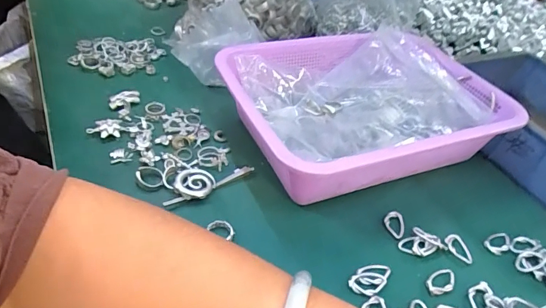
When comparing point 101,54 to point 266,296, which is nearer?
point 266,296

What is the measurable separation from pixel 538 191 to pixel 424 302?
0.218 meters

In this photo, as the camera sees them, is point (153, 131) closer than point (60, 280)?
No

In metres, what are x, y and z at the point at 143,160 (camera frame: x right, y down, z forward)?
(-0.133, 0.006, 0.411)

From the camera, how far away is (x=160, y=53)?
584mm

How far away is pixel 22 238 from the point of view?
191 mm

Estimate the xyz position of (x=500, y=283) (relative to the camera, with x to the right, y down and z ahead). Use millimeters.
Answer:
(203, 116, 357)

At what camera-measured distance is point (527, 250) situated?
0.384 meters

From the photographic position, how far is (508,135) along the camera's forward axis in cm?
46.2

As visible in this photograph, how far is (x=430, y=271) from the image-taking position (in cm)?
35.7

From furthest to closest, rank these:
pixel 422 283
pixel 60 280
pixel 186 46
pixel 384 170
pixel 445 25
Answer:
pixel 445 25 > pixel 186 46 > pixel 384 170 > pixel 422 283 > pixel 60 280

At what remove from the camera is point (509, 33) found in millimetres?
687

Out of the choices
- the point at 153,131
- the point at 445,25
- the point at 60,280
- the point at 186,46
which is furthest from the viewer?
the point at 445,25

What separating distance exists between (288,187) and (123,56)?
33.7 centimetres

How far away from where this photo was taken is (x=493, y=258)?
379 millimetres

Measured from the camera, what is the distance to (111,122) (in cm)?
43.9

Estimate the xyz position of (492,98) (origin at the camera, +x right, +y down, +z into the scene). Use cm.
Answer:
(25.3, -6.4, 46.2)

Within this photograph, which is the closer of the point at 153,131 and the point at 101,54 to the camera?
the point at 153,131

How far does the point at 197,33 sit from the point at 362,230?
1.206ft

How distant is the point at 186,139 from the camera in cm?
44.7

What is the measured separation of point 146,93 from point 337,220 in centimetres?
29.4

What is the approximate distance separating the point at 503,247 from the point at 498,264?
0.077 feet

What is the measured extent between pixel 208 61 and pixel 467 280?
396 mm
